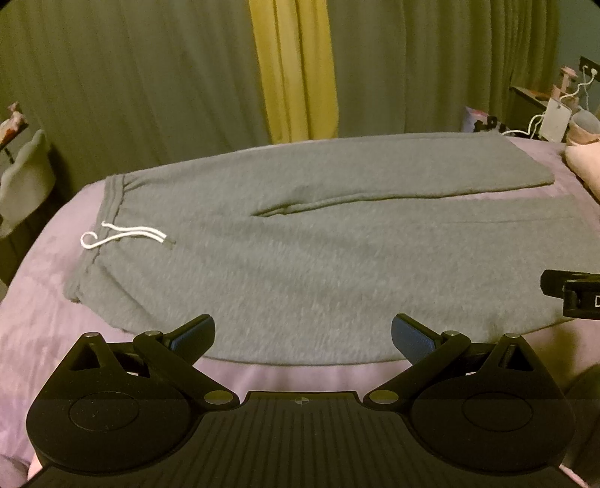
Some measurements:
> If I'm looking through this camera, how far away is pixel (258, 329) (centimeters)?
28.2 cm.
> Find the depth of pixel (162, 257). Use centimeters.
It's roughly 38.6 cm from the lens.
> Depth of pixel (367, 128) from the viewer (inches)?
Its depth is about 50.9 in.
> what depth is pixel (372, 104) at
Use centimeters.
121.1 cm.
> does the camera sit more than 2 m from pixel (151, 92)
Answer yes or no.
No.
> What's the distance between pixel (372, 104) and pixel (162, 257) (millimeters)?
1209 mm or so.
